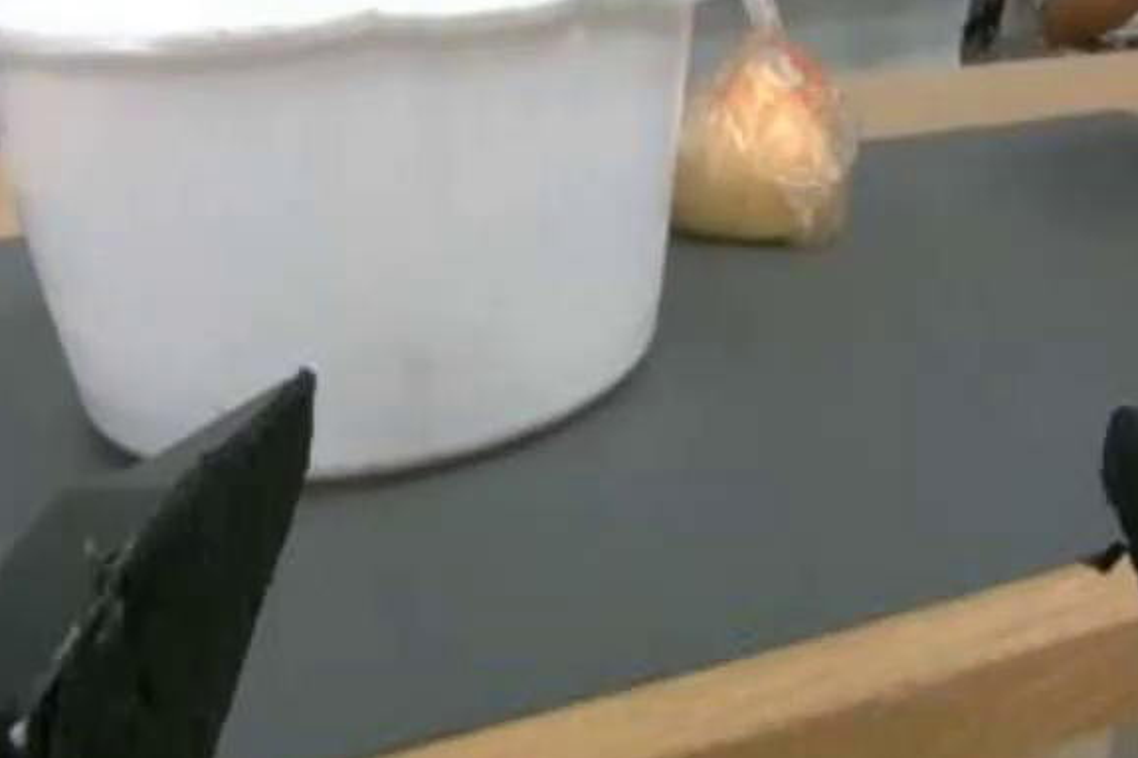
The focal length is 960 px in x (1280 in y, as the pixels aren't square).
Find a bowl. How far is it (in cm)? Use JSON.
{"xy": [333, 202], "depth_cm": 23.0}
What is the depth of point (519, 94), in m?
0.239
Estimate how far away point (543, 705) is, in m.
0.199
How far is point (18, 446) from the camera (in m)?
0.291
